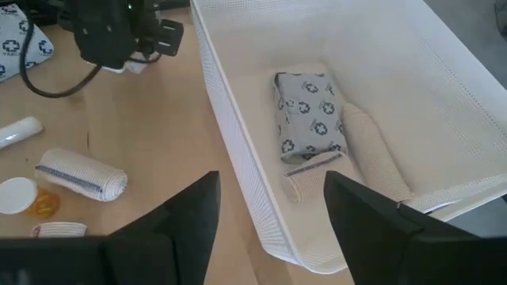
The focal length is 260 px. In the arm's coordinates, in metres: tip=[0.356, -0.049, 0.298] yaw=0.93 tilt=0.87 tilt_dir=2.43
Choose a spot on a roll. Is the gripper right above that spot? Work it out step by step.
Roll: at (69, 169)
Spot straight below the gripper: (243, 255)
Gap right in the picture ~ -0.249 m
Gap up in the picture ~ 0.101 m
Picture right, in the arm's axes = (cos(yaw), sin(yaw)) = (cos(0.93), sin(0.93)) = (0.598, 0.802)
Picture up, in the arm's axes = (-sin(yaw), cos(yaw)) = (-0.802, 0.598)
Move = gap right * picture right + gap up * picture up = -0.249 * (0.598, 0.802) + 0.101 * (-0.802, 0.598) = (-0.230, -0.139) m
Goal = tip + move = (0.356, -0.049) + (-0.230, -0.139) = (0.126, -0.188) m
Distance to move = sqrt((-0.230)**2 + (-0.139)**2) = 0.269 m
Lined up (within 0.02 m)? 0.269 >= 0.02, so no
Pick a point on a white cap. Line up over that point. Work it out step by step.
White cap: at (18, 188)
Spot straight below the gripper: (243, 255)
Gap right in the picture ~ -0.286 m
Gap up in the picture ~ 0.066 m
Picture right, in the arm's axes = (cos(yaw), sin(yaw)) = (cos(0.93), sin(0.93)) = (0.598, 0.802)
Picture up, in the arm's axes = (-sin(yaw), cos(yaw)) = (-0.802, 0.598)
Move = gap right * picture right + gap up * picture up = -0.286 * (0.598, 0.802) + 0.066 * (-0.802, 0.598) = (-0.224, -0.190) m
Goal = tip + move = (0.356, -0.049) + (-0.224, -0.190) = (0.132, -0.239) m
Distance to move = sqrt((-0.224)**2 + (-0.190)**2) = 0.294 m
Lined up before moving (within 0.02 m)? 0.294 >= 0.02, so no
